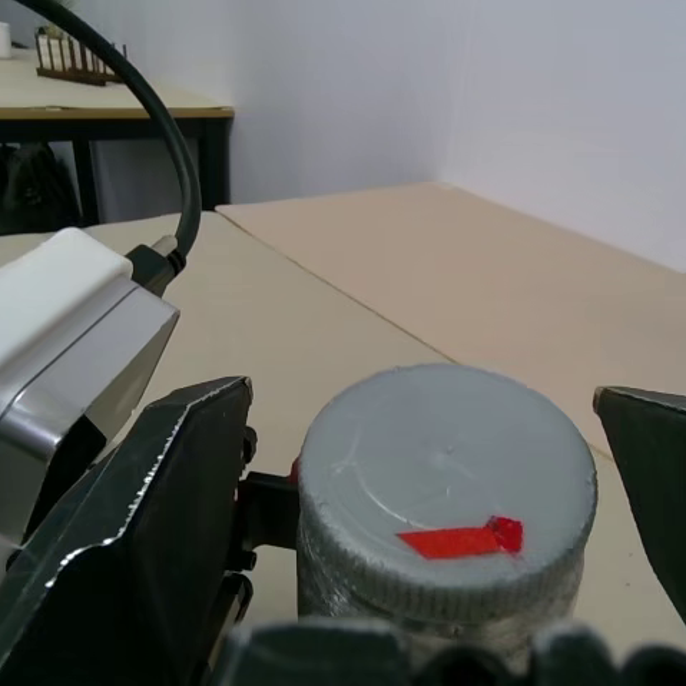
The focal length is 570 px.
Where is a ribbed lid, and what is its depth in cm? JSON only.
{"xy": [447, 493], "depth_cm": 7.7}
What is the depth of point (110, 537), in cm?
5.7
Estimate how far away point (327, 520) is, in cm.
7.4
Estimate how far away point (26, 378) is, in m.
0.097
